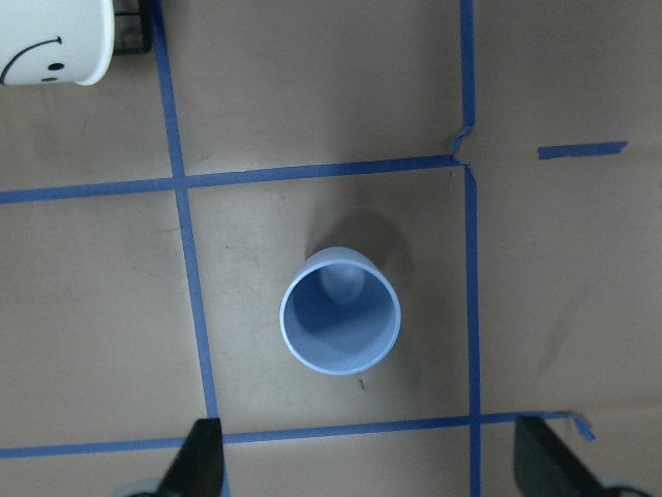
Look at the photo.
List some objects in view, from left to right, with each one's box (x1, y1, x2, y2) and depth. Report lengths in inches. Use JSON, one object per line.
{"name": "white cup", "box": [0, 0, 115, 86], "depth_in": 10.5}
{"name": "blue plastic cup", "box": [280, 247, 401, 376], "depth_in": 15.8}

